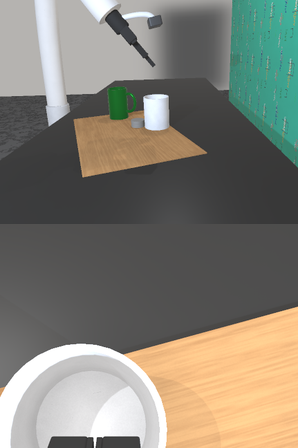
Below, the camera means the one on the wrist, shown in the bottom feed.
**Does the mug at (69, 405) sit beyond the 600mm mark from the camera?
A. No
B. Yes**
A.

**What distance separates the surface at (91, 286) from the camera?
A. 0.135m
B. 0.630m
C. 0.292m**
C.

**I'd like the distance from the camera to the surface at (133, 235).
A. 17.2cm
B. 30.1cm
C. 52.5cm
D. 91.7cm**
B.

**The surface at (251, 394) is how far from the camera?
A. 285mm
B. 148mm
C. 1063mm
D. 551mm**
A.

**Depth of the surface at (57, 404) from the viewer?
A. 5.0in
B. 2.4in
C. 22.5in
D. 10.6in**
D.

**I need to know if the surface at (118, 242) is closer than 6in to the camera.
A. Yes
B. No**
B.

